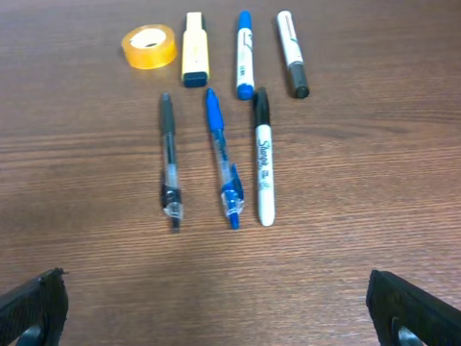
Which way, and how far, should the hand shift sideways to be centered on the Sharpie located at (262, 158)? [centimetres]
Right by 3.1 centimetres
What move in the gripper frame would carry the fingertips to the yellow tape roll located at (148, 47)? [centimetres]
Left by 7.5 centimetres, then up by 5.5 centimetres, then forward by 26.8 centimetres
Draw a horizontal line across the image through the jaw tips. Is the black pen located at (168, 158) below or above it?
Above
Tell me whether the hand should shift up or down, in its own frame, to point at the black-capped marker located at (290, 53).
Up
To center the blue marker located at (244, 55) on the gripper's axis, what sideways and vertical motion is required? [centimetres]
Right by 2.2 centimetres, then up by 4.8 centimetres
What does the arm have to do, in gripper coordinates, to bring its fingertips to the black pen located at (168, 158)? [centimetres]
Left by 4.2 centimetres, then down by 2.1 centimetres, then forward by 15.7 centimetres
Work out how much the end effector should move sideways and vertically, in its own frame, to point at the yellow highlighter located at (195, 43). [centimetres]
Left by 2.8 centimetres, then up by 5.8 centimetres
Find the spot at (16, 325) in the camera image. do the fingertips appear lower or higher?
Higher
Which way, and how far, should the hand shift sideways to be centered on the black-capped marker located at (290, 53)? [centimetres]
Right by 6.8 centimetres
